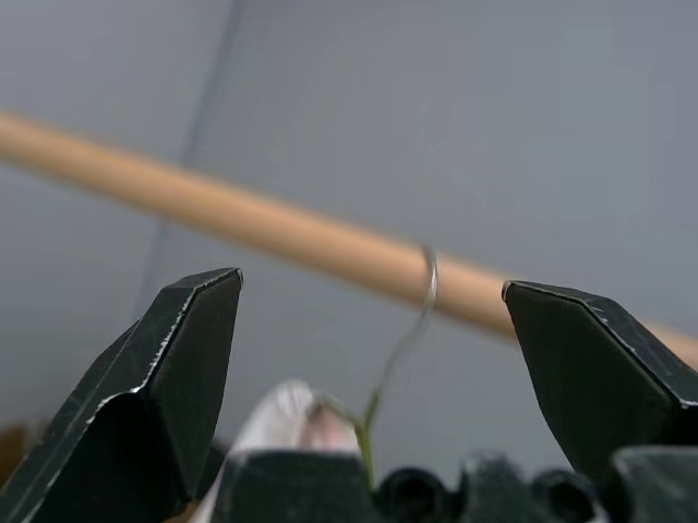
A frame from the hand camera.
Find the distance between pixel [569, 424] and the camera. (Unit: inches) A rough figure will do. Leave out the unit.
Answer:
3
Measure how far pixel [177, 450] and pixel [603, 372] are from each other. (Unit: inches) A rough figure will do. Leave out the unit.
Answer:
3
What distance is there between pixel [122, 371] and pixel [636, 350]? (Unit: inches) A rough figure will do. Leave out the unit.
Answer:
3
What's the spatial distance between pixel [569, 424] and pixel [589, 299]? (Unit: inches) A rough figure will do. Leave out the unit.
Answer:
1
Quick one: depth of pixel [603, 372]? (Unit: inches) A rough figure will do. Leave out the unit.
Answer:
3
